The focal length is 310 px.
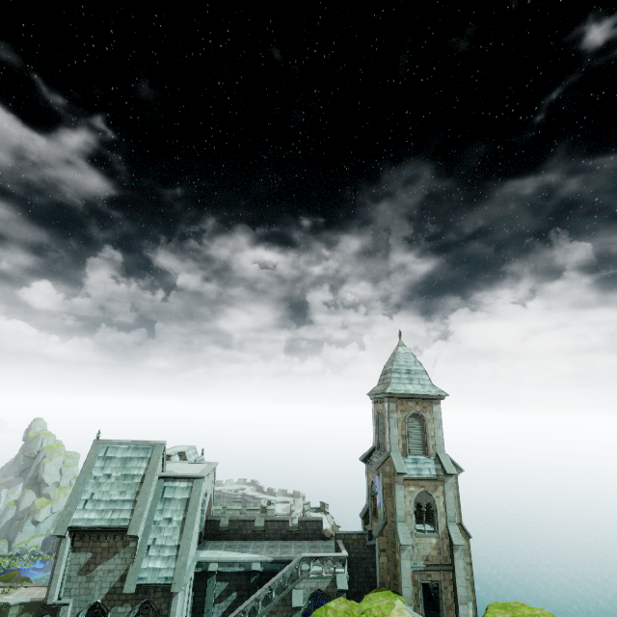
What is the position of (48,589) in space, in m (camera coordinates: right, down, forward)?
(-17.11, 18.50, 20.31)

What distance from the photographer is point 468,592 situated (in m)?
23.7

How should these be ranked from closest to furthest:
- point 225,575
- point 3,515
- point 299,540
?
1. point 225,575
2. point 299,540
3. point 3,515

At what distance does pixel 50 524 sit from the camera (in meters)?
66.7

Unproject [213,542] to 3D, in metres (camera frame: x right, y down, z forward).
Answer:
(-8.45, 20.79, 27.44)

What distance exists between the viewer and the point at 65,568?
20719 mm

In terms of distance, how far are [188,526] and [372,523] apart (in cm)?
1554

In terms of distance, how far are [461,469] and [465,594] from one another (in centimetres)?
828

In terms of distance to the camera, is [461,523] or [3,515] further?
[3,515]

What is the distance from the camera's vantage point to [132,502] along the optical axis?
22.6 meters

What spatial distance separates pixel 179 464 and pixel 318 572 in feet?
50.8

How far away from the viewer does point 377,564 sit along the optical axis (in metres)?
24.1

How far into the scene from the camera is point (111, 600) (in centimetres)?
2064

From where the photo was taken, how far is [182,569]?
2139 centimetres

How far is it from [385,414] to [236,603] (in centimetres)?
1867

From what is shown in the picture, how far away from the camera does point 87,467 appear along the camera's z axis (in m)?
23.7

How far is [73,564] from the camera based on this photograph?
21000 millimetres

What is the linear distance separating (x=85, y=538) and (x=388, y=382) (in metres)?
26.0

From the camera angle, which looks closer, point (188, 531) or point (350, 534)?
point (188, 531)

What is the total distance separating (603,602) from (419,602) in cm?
10197

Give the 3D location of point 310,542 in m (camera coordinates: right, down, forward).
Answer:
(0.22, 21.35, 28.17)

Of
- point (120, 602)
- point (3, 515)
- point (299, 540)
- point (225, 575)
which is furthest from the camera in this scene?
point (3, 515)

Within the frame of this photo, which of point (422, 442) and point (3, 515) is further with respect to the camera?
point (3, 515)
